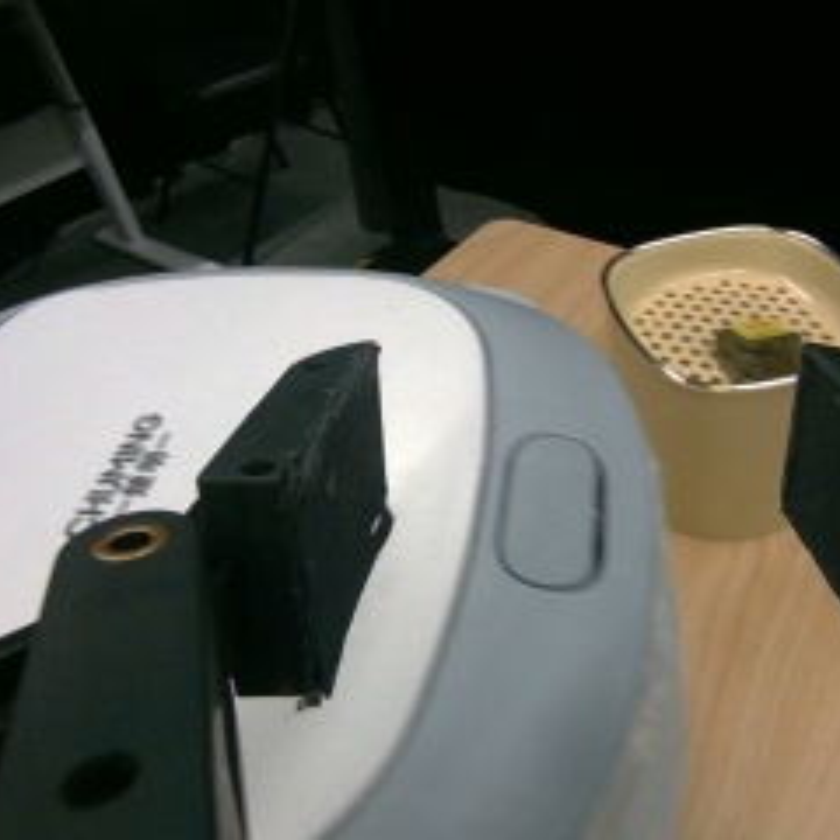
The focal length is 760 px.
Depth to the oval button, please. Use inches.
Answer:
6.2
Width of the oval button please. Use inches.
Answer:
0.8
